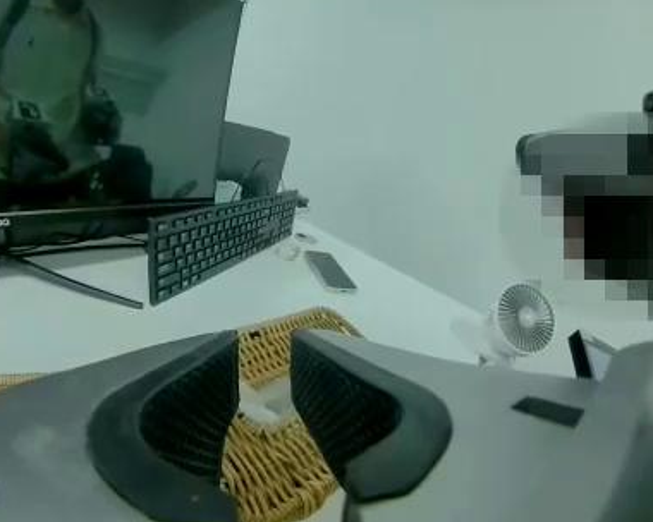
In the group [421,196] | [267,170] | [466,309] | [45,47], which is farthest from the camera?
[421,196]

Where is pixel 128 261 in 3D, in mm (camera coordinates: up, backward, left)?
(-15, -347, 318)

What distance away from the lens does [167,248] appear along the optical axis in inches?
11.37

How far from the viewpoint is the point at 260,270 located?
490 millimetres

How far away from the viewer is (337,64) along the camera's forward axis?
4.261 ft

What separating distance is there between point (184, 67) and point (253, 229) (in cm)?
31.7

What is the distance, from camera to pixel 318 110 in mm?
1426

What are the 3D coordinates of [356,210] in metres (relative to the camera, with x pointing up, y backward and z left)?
(0.275, -1.445, -0.171)

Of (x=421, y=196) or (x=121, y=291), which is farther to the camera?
(x=421, y=196)

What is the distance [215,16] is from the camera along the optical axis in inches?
9.34

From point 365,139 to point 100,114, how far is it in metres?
1.337

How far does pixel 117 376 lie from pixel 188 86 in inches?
13.82

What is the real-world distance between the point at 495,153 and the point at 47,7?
144.3 cm

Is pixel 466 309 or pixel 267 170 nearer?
pixel 267 170

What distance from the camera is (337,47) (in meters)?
1.269

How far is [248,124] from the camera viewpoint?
1706 millimetres

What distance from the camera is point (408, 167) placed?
126.2 cm

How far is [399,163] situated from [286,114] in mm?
840

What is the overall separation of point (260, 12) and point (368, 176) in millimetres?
1677

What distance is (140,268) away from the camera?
1.139ft

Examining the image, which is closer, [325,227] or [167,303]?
[167,303]

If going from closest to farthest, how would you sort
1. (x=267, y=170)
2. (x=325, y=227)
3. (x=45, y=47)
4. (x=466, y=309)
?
(x=45, y=47) < (x=267, y=170) < (x=466, y=309) < (x=325, y=227)

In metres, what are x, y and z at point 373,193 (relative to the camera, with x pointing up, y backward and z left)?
(0.352, -1.375, -0.259)
